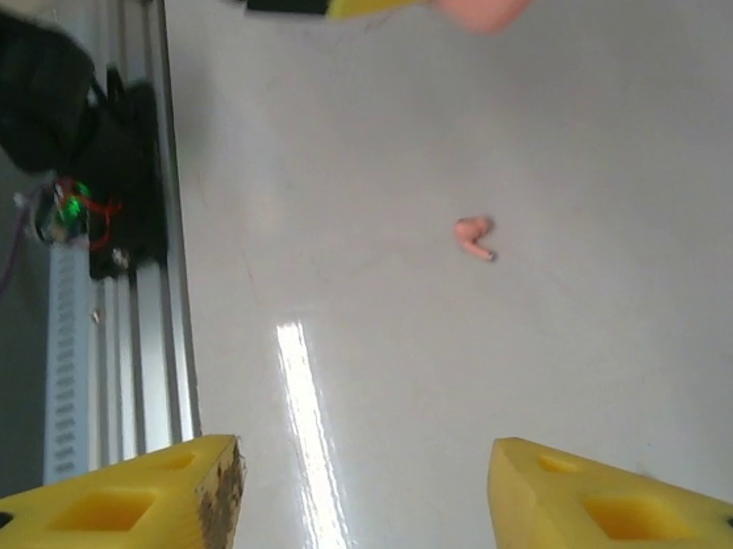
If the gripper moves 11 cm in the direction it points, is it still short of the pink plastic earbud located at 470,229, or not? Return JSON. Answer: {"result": true}
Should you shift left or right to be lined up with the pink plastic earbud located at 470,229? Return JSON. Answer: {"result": "right"}
